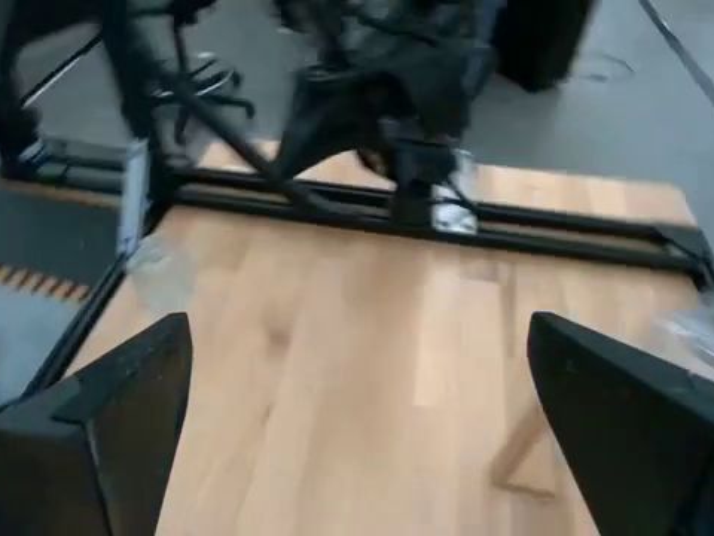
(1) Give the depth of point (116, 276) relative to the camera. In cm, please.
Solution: Roughly 60.2 centimeters.
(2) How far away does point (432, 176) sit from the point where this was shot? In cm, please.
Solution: Depth: 60.2 centimeters.
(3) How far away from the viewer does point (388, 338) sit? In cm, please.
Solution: Close to 56.4 centimeters.
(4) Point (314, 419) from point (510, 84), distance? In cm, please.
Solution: Best guess: 286.5 centimeters.
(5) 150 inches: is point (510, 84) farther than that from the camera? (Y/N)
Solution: N
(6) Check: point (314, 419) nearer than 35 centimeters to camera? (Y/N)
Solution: N
